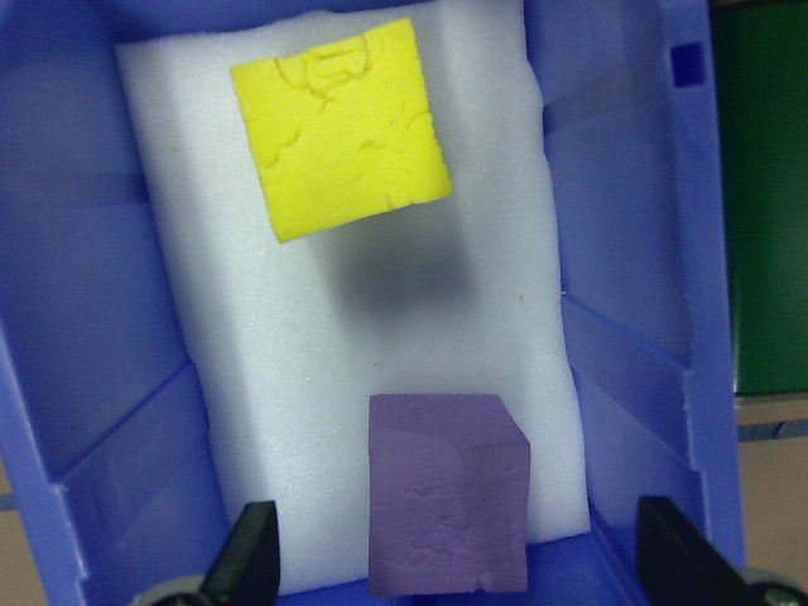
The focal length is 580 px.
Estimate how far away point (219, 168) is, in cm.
24.2
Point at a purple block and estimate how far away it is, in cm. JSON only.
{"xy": [447, 491], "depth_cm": 22.0}
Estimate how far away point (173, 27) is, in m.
0.23
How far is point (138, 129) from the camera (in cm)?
23.8
